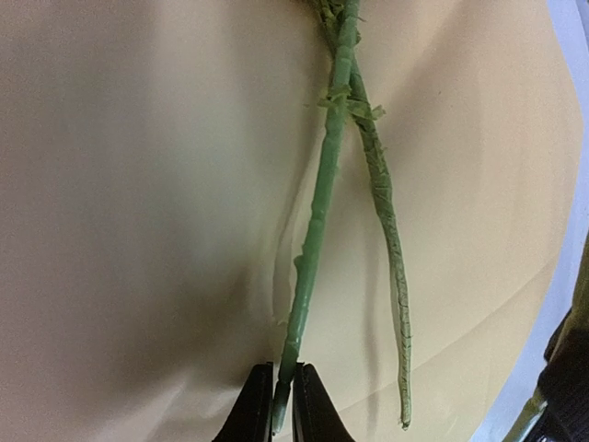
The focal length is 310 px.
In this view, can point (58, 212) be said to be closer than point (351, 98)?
Yes

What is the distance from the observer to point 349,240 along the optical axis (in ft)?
0.327

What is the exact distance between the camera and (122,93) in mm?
66

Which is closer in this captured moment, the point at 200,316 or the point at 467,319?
the point at 200,316

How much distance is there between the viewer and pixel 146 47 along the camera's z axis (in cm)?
6.7

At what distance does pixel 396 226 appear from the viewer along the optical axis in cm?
10.8

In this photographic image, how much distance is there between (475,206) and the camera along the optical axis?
13.3 centimetres

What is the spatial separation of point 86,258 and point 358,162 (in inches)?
3.29

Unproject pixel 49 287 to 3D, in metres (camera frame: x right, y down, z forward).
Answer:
(-0.061, 0.019, 0.063)

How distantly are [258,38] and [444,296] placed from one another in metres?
0.129

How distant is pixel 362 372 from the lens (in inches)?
4.38

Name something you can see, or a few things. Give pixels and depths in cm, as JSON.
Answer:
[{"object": "thick stem", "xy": [322, 212], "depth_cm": 9.3}, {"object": "thin stem", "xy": [391, 267], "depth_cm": 11.0}]

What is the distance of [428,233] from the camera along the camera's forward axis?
118mm

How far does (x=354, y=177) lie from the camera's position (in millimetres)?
98

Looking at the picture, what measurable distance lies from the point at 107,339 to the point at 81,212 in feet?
0.114

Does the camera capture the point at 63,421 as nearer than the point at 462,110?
Yes

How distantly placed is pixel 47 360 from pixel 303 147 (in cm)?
9.7

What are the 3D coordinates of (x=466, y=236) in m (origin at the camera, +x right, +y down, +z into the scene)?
(0.085, 0.010, 0.131)
